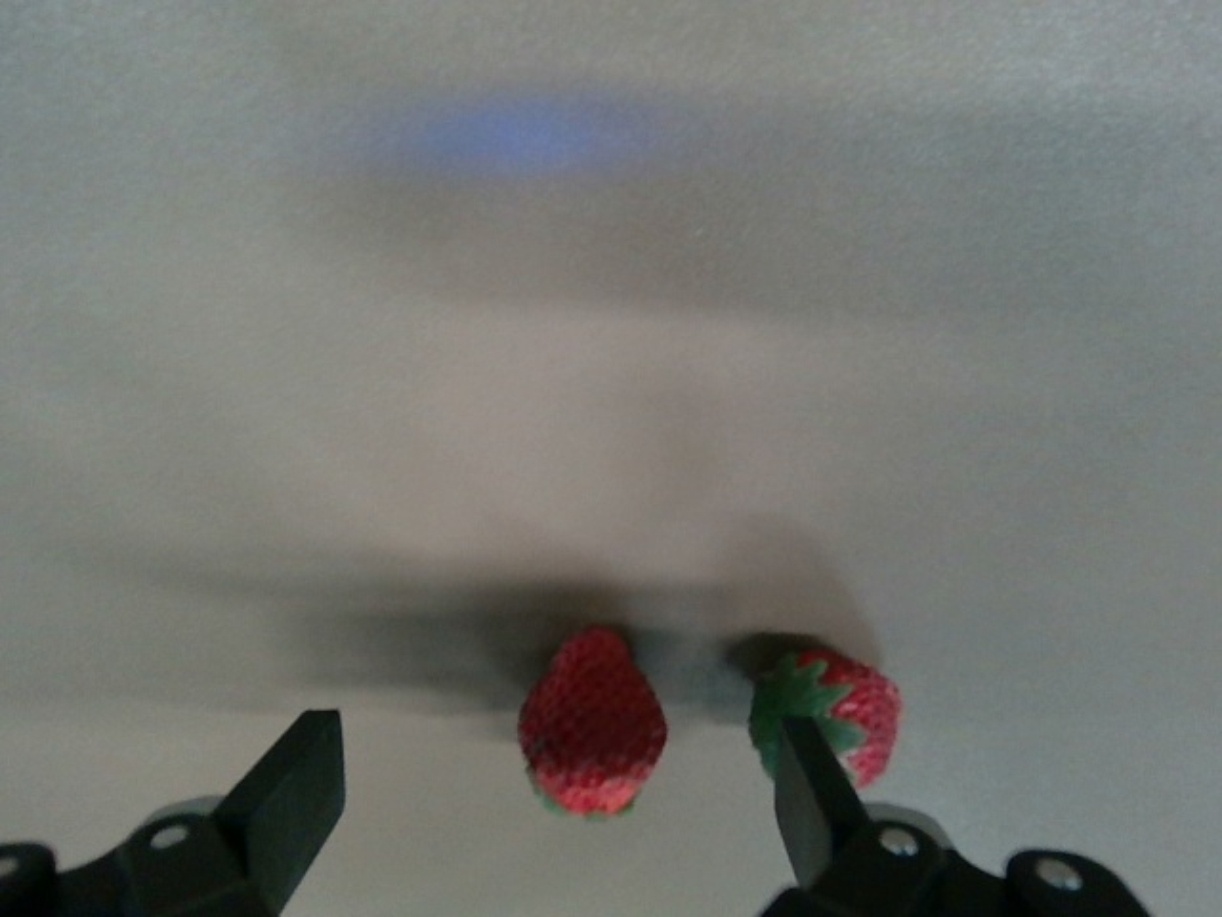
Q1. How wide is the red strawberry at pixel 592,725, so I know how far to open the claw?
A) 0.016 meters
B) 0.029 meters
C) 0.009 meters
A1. B

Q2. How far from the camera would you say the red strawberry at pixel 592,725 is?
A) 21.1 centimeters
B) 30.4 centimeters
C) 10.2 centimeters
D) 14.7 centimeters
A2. D

